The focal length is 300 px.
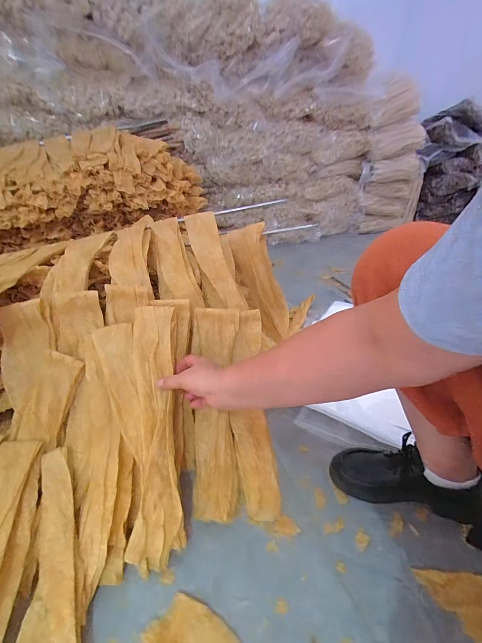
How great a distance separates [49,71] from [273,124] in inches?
34.96

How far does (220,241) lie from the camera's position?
62.8 centimetres

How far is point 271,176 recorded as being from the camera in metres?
1.454

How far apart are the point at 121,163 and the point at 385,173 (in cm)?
153.1

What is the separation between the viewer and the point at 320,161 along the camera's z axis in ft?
5.094

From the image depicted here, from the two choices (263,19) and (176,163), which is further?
(263,19)

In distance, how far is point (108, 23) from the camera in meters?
1.006

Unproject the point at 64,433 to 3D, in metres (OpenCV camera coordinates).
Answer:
(-0.303, 0.193, 0.510)

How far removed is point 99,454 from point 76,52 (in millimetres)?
1334

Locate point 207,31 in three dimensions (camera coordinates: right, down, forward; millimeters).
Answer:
(-128, -1112, 1134)

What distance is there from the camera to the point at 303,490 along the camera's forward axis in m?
0.556

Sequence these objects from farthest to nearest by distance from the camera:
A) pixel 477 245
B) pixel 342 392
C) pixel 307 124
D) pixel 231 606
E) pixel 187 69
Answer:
pixel 307 124
pixel 187 69
pixel 231 606
pixel 342 392
pixel 477 245

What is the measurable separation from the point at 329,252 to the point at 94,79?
1.362m

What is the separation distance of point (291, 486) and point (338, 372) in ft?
1.133

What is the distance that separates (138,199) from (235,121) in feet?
2.390

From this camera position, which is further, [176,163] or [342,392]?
[176,163]

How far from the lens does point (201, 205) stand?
103.7 centimetres

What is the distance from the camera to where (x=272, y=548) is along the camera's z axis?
0.476 m

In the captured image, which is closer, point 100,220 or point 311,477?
point 311,477

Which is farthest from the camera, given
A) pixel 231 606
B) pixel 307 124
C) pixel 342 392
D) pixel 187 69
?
pixel 307 124

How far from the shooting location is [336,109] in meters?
1.418

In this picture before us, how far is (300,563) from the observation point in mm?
460

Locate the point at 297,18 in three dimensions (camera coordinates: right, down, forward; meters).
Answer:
(0.226, -1.205, 1.178)
